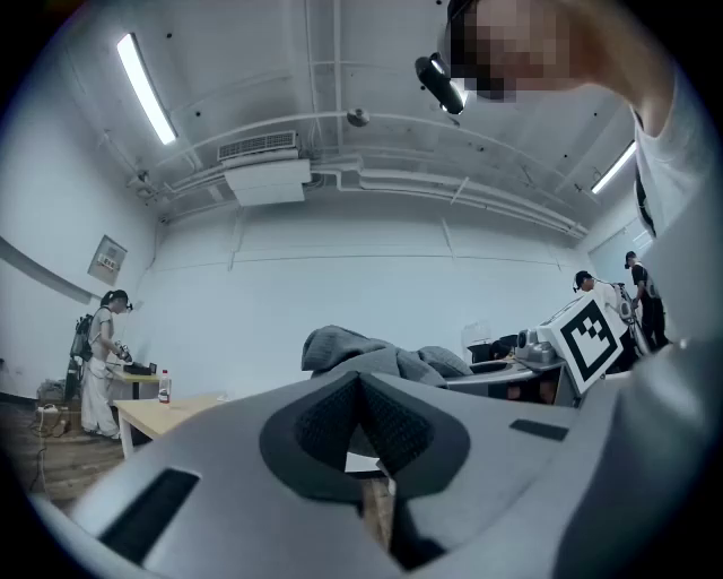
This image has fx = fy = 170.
- Need depth of the surface at (322, 152) from the camera.
- Approximately 5.4 ft.
- Depth of the surface at (358, 283) from the viewer?
- Approximately 5.7 ft.
- From the camera, how far is the surface at (452, 329)?
- Approximately 5.3 ft.
- How far is the surface at (419, 161) from me, looking through this camera?
- Approximately 5.8 ft.
